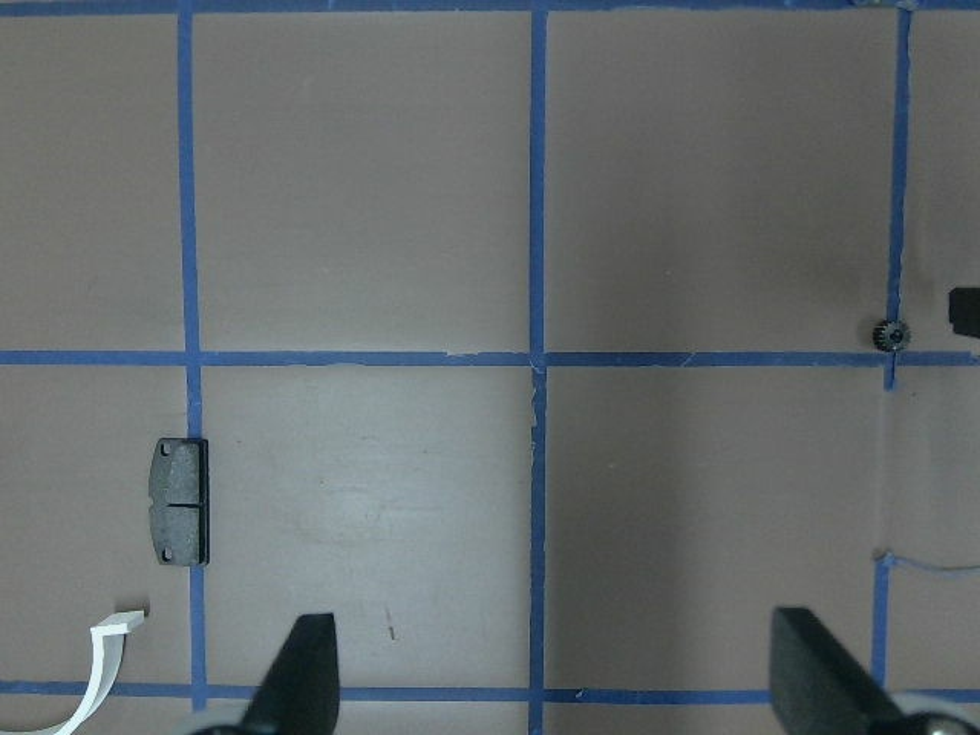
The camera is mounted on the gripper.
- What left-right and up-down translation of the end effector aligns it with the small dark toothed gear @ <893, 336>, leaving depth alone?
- 256 millimetres to the right and 44 millimetres up
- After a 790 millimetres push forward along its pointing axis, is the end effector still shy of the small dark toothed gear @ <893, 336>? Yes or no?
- No
